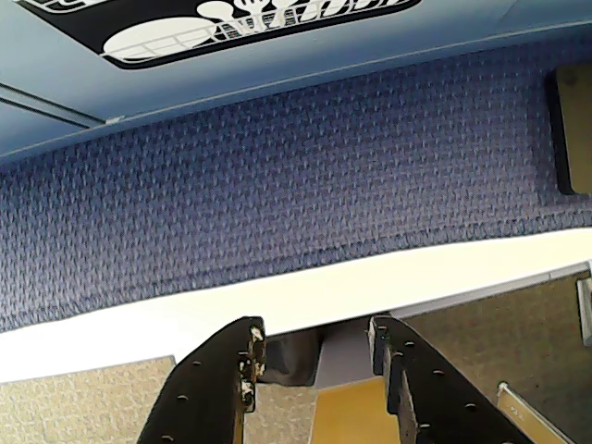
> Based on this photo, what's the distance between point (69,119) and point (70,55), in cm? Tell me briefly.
About 8.9 cm, straight-line.
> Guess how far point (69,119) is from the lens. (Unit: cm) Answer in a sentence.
It's roughly 29.8 cm from the lens.
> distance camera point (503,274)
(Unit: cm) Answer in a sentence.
That's 34.3 cm.
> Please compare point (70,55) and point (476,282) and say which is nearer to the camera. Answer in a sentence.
That's point (70,55).
